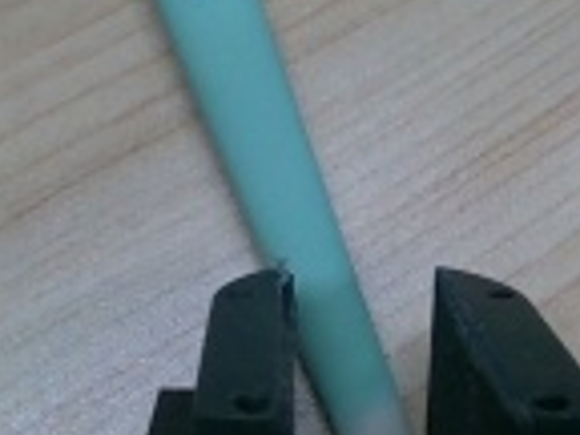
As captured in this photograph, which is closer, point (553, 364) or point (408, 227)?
point (553, 364)

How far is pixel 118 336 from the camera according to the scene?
0.12 meters

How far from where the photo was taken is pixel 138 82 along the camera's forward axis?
12.9cm

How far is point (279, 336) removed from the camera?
82 millimetres

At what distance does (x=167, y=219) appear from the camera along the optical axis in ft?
0.40

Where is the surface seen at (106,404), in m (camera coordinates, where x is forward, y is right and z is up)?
(0.112, -0.024, -0.024)

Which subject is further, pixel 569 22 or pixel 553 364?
pixel 569 22

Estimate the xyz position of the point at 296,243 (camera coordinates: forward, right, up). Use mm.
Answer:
(116, 1, -4)

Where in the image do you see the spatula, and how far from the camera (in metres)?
(275, 155), 0.120 metres

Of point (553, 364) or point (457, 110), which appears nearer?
point (553, 364)

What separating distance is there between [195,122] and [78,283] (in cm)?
2.8

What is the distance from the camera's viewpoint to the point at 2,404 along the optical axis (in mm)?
111

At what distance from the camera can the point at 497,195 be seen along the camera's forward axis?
124 millimetres

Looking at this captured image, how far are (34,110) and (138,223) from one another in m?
0.02

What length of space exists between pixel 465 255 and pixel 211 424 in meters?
0.06

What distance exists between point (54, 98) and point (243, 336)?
6.1cm

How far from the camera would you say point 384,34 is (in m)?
0.13

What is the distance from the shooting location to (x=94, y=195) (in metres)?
0.12
